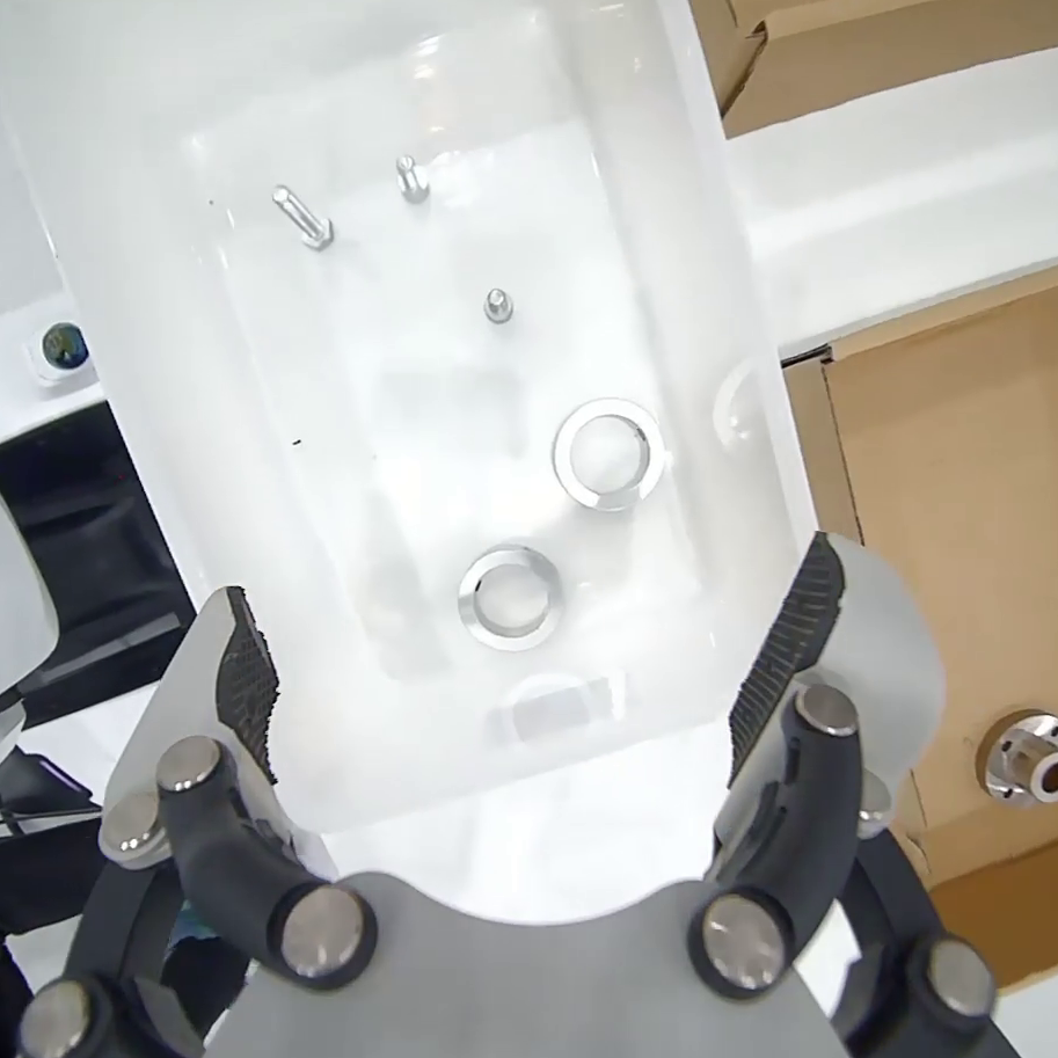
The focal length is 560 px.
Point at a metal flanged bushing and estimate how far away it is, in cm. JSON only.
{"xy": [606, 409], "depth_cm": 24.5}
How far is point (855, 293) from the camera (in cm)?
25.0
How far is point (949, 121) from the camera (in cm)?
23.6
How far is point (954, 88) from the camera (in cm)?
23.4
